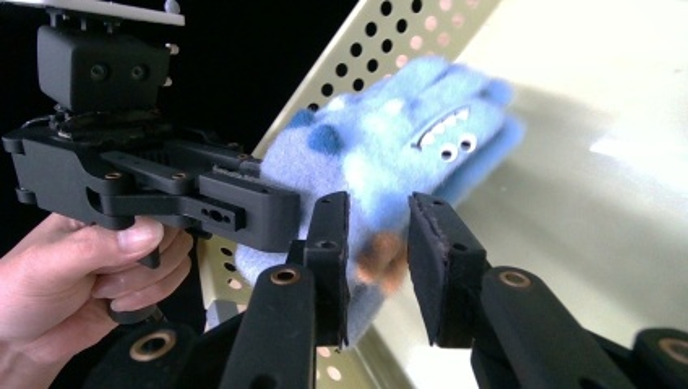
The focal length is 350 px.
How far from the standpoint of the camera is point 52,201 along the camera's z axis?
0.479 feet

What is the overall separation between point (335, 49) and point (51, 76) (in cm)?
14.1

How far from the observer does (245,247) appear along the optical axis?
0.14 meters

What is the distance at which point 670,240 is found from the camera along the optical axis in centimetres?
13.3

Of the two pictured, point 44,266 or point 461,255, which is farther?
point 44,266

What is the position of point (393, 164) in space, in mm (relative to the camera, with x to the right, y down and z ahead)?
(18, -11, 128)

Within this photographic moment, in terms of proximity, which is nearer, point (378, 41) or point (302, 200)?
point (302, 200)

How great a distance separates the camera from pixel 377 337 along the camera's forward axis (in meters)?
0.21

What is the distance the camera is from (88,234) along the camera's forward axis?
14.8 cm

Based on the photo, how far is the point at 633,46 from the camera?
170mm

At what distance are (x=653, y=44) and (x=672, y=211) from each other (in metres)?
0.08

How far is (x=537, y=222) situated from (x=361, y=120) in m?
0.10

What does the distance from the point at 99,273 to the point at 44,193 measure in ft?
0.17

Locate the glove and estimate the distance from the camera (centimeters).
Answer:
[390,146], 13.1 centimeters

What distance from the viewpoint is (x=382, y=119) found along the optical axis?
136 millimetres

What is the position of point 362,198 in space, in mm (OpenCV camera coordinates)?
(7, 2, 126)

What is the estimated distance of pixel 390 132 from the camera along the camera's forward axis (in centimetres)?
13.3

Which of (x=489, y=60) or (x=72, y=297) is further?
(x=489, y=60)
